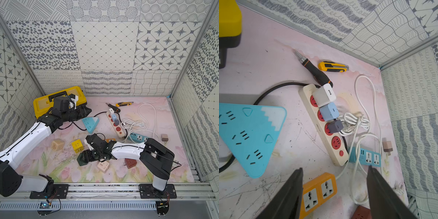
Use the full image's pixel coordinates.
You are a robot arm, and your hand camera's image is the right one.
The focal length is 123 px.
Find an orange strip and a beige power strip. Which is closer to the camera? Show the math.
Orange strip: at (318, 191), depth ≈ 30.3 cm
Beige power strip: at (324, 130), depth ≈ 35.8 cm
Depths: 30.3 < 35.8
Closer: orange strip
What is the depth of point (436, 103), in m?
0.616
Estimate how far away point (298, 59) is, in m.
0.394
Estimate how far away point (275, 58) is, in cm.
34.4
